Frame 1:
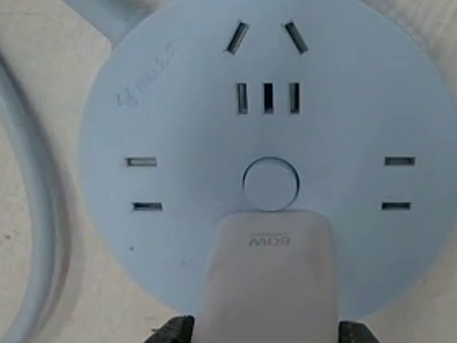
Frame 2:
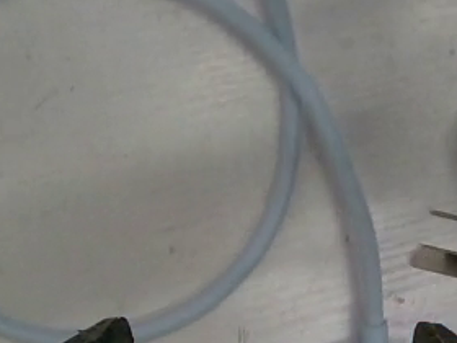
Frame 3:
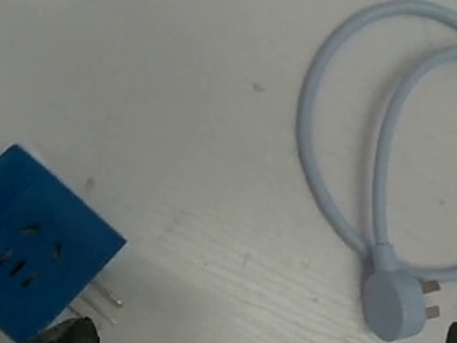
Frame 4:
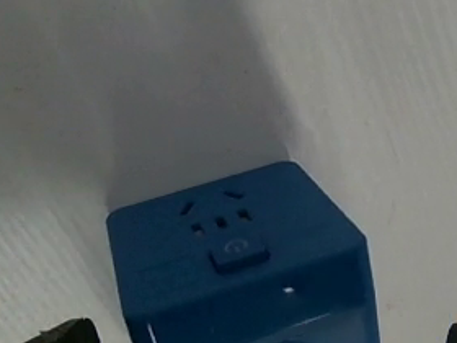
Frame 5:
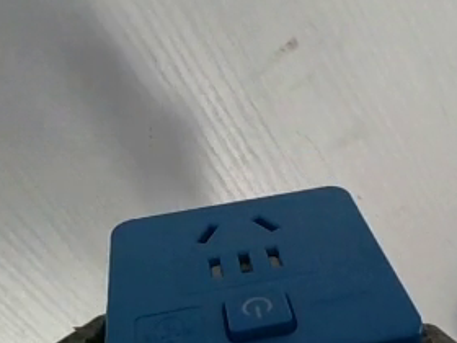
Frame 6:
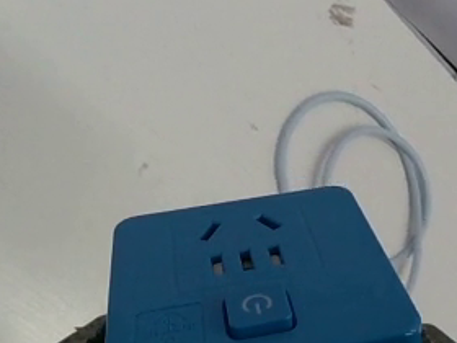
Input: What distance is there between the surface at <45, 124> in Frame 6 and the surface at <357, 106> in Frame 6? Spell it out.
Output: twenty-seven centimetres
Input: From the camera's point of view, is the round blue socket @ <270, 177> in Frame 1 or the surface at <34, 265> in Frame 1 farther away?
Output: the surface at <34, 265> in Frame 1
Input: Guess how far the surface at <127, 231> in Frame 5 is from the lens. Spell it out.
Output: fifteen centimetres
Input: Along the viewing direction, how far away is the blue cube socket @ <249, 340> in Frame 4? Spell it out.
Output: fifteen centimetres
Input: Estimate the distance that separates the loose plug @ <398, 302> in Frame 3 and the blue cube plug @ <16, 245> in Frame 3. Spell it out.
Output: eighteen centimetres
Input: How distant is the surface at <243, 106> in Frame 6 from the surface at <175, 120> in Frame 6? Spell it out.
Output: six centimetres
